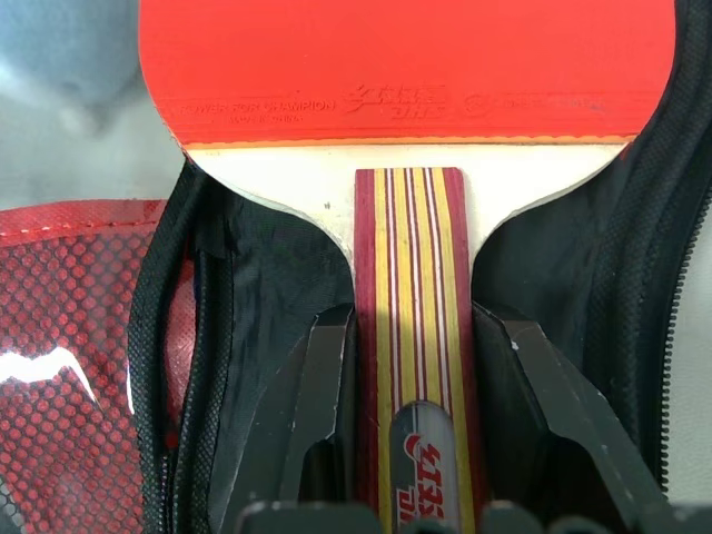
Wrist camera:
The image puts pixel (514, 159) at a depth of 11 centimeters.
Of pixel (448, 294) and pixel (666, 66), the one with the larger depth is pixel (666, 66).
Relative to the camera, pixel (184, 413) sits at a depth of 11 centimeters.
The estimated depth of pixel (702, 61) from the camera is 11 centimeters.
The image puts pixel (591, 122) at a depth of 11 centimeters.
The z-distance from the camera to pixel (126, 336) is 12 centimeters.
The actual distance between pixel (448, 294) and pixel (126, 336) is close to 9 centimeters.
